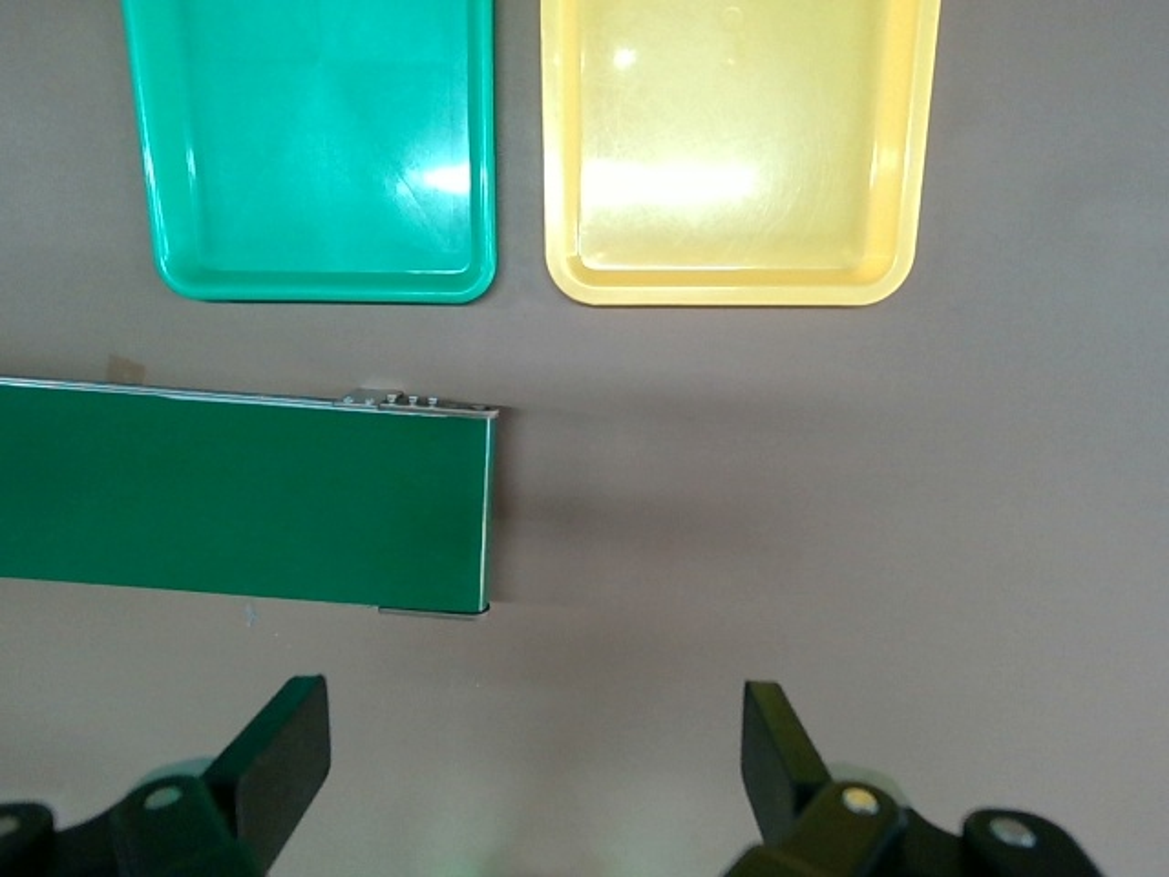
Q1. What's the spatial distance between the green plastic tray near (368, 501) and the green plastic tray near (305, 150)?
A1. ~264 millimetres.

